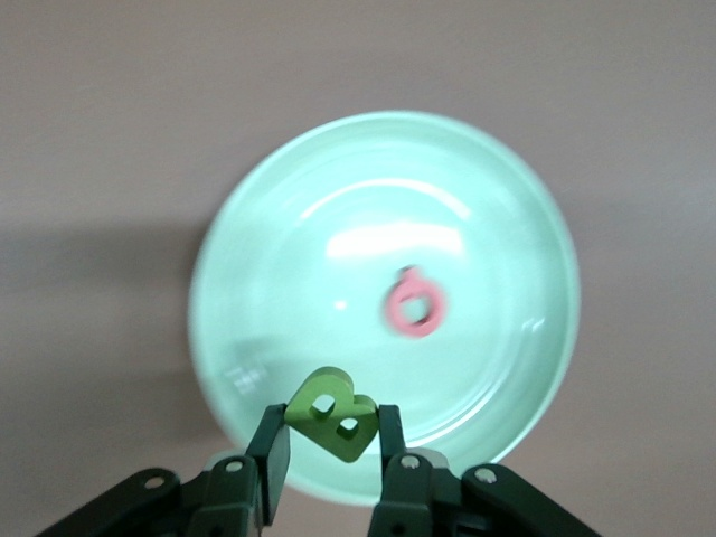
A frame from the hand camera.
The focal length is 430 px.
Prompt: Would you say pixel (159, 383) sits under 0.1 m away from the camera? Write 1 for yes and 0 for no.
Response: 0

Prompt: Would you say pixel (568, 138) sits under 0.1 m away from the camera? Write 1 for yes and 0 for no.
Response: 0

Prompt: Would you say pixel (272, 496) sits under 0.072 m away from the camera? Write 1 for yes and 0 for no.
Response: 0

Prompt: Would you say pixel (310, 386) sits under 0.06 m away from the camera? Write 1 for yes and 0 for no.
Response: 0

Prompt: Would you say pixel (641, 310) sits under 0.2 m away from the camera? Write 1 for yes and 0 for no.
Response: 0

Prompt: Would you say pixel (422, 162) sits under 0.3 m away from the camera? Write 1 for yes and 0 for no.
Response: 1

